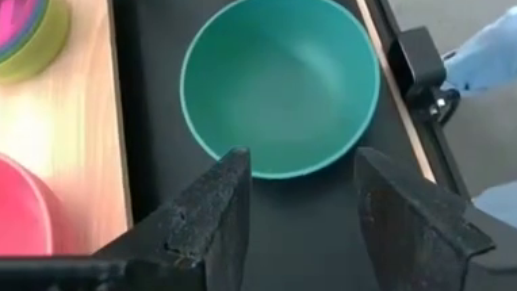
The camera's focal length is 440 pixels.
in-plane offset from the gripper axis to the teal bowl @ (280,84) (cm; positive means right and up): [0.4, -7.4]
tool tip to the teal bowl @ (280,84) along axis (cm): 27.3
